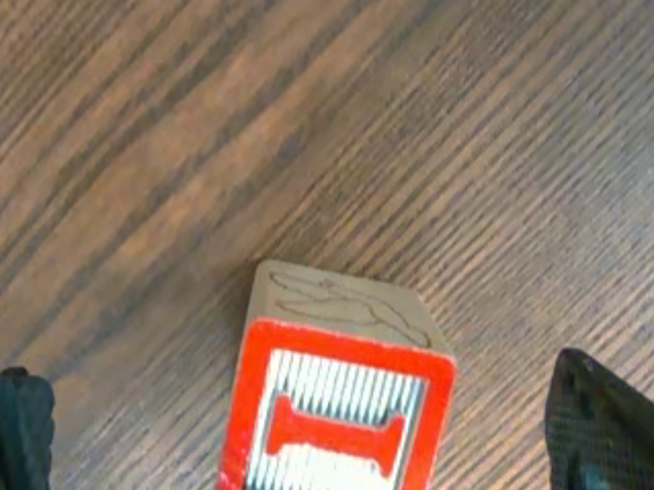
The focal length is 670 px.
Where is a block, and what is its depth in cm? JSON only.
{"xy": [345, 378], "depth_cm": 9.3}
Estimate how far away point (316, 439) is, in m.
0.094
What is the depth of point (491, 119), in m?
0.117
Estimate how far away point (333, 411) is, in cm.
9.4
